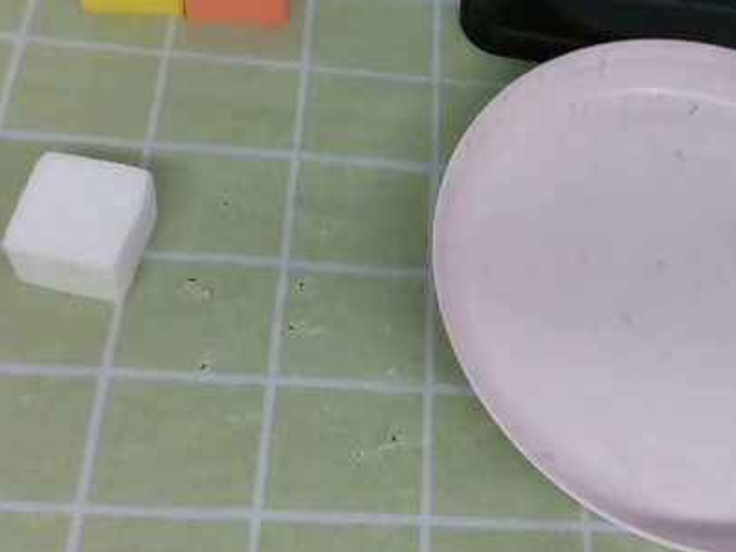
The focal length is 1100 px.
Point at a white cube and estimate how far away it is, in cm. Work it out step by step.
Pixel: (79, 226)
Opposite edges: (63, 292), (96, 159)
Apparent span = √((96 − 63)² + (292 − 159)²) = 137 px
True span ≈ 4.3 cm
Distance from the camera = focal length × true span / apparent span = 1100 × 4.3 / 137 = 34.5 cm
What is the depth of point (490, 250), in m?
0.38
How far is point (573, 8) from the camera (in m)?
0.41
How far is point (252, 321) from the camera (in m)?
0.36
